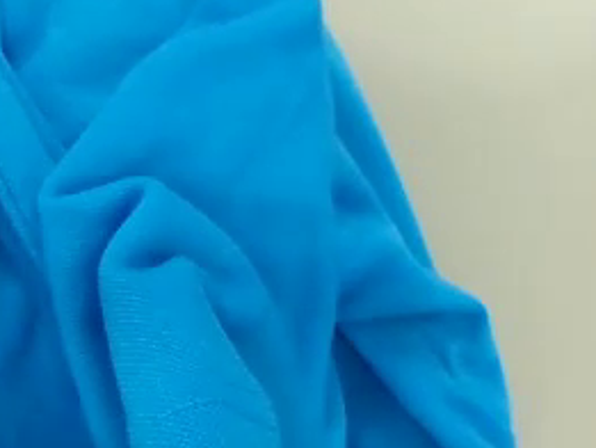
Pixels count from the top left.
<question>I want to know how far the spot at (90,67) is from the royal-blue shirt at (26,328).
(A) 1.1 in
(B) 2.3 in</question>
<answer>B</answer>
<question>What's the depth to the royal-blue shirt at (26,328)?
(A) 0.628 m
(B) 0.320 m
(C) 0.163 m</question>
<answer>C</answer>
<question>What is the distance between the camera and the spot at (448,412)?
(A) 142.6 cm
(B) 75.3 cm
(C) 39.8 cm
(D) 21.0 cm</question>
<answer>D</answer>
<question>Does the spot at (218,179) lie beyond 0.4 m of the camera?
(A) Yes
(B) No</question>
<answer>B</answer>
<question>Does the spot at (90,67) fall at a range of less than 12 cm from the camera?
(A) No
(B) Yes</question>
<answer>A</answer>
